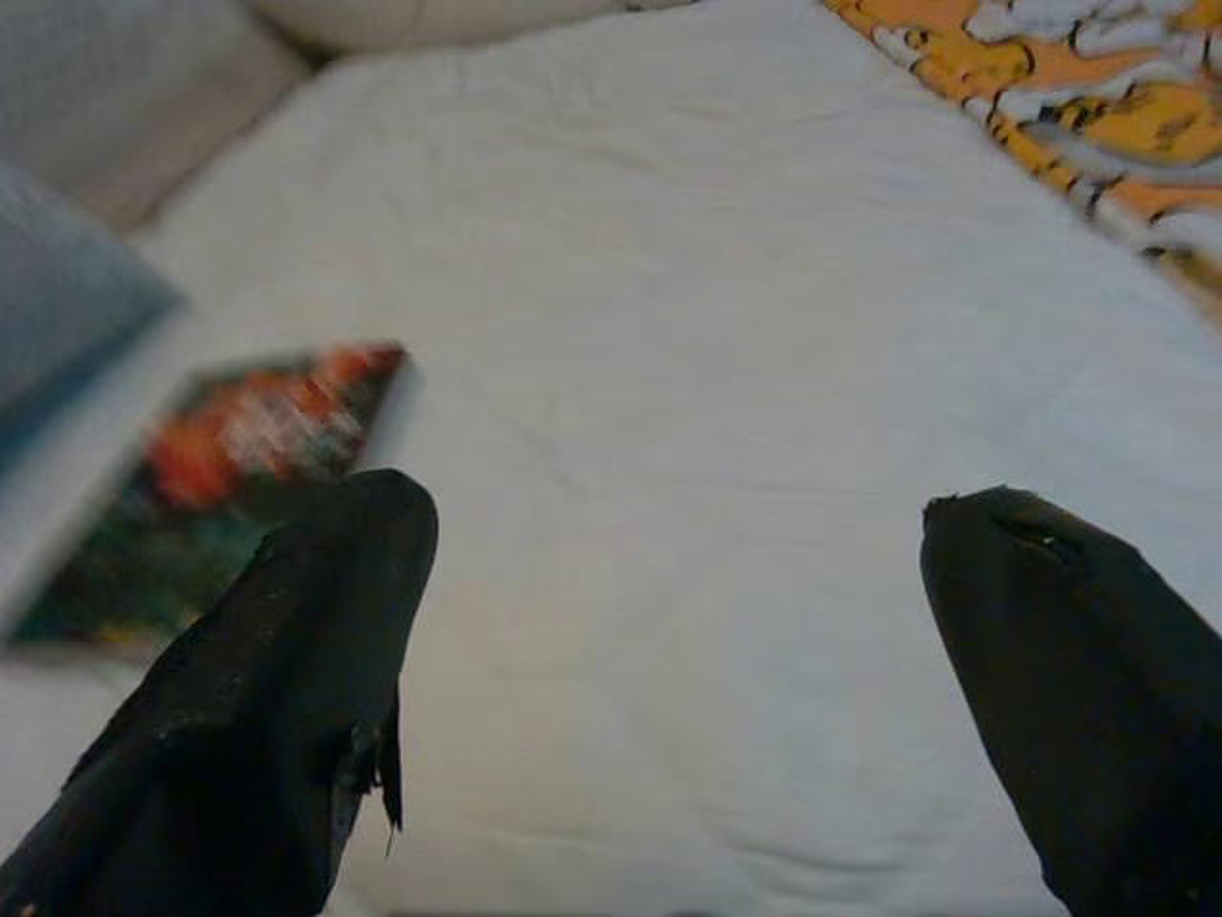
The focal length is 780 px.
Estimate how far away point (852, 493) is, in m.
0.350
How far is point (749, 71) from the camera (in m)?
0.807
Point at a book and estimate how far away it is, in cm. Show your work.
Position in the image: (189, 490)
Edge pixels: (47, 644), (356, 346)
Size in pixels = √((356 − 47)² + (644 − 346)²) = 429 px
Actual size ≈ 21.5 cm
Distance = focal length × actual size ÷ size in pixels = 780 × 21.5 ÷ 429 = 39.1 cm
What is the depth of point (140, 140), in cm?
82.0
